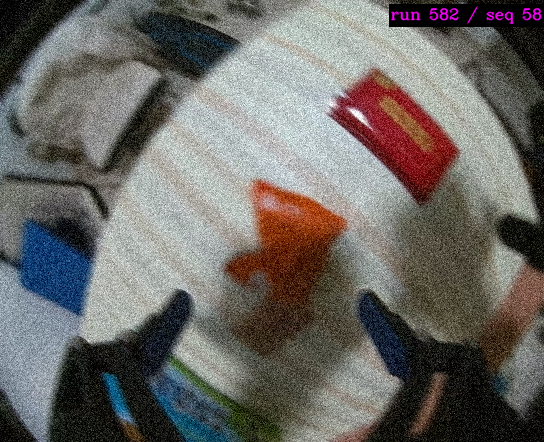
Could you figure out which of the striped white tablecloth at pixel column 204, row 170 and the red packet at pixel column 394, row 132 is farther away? striped white tablecloth
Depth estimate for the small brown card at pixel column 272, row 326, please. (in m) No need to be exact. 0.16
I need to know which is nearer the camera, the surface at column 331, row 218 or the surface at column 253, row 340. surface at column 331, row 218
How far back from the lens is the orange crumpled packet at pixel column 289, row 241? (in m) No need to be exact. 0.14
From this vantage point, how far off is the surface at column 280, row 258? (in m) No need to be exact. 0.15
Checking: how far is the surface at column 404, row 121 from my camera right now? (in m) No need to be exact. 0.12
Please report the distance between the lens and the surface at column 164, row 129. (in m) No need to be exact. 0.15
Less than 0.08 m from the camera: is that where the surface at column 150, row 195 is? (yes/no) No.
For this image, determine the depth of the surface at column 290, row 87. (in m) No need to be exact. 0.13
